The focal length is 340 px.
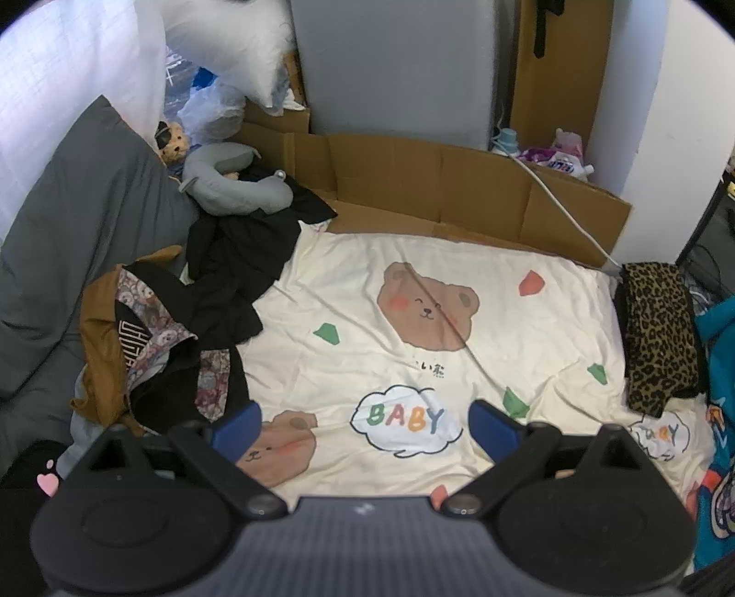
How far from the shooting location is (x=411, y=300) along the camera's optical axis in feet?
2.272

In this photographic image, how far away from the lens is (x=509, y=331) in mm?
634

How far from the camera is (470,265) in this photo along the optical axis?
2.438 ft

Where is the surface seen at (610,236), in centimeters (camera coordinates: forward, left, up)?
(63.0, -56.6, 18.5)

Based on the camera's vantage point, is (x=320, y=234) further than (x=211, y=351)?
Yes

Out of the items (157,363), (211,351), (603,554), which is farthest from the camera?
(211,351)

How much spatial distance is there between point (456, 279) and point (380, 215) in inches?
12.05

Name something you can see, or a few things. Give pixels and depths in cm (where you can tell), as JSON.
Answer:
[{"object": "cream bedsheet", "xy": [460, 284], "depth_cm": 71.2}, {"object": "grey duvet", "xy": [68, 239]}]

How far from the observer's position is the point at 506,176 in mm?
671

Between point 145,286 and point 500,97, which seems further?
point 500,97

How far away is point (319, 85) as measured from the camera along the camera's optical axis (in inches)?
27.73

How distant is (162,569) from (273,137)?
955mm

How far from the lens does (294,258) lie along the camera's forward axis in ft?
2.465

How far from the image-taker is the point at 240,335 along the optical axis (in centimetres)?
62.8

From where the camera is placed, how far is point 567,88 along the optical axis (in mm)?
667

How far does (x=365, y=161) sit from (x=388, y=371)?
1.783 ft

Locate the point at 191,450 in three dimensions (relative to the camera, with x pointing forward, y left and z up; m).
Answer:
(0.074, 0.046, -0.035)

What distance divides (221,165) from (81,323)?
0.530 meters
